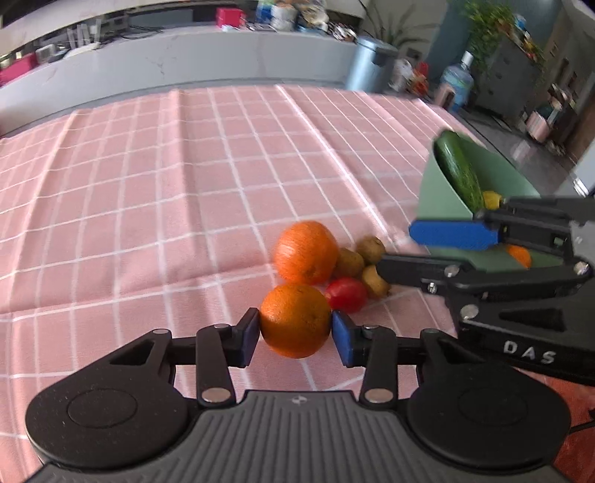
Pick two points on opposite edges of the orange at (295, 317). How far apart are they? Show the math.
Actual span: about 3.9 cm
Opposite edges: (295, 284), (295, 358)
Span in the image = 358 - 284 = 74 px
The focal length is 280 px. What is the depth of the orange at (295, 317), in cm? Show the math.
Depth = focal length * actual span / span in the image = 280 * 3.9 / 74 = 14.8 cm
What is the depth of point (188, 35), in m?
1.001
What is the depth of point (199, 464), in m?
0.038
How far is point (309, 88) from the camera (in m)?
0.428
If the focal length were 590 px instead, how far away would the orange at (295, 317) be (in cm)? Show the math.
Depth = focal length * actual span / span in the image = 590 * 3.9 / 74 = 31.1 cm
